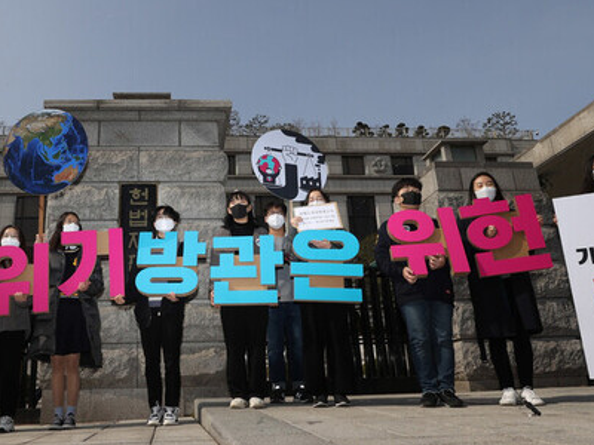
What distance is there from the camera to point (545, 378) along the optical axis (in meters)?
7.40

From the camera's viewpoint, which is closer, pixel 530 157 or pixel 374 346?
pixel 374 346

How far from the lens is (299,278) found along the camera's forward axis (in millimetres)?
5307

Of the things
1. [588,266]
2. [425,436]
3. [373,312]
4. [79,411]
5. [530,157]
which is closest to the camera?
[425,436]

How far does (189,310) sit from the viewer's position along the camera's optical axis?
6777 mm

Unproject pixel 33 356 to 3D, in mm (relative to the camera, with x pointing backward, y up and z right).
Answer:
(-4790, -1264, -2459)

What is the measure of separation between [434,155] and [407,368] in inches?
126

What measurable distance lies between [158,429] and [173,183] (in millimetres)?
3624

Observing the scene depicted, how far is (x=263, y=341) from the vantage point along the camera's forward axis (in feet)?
17.0

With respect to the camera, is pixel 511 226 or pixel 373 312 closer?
pixel 511 226

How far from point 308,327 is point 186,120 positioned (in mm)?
3653

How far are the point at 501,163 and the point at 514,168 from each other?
21cm

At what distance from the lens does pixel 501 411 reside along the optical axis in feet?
14.5

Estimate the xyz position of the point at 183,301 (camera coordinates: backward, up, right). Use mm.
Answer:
(-5071, -750, -1080)

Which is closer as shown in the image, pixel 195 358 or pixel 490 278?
pixel 490 278

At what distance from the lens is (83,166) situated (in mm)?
6980

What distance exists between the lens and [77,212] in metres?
6.81

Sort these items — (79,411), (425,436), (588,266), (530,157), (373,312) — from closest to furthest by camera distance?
1. (425,436)
2. (588,266)
3. (79,411)
4. (373,312)
5. (530,157)

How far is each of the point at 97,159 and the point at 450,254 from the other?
458 centimetres

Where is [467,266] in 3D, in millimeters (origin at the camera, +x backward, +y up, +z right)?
(-5246, -385, 1463)

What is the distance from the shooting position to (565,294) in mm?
7729

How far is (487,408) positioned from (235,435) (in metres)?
2.62

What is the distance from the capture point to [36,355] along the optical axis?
4773mm
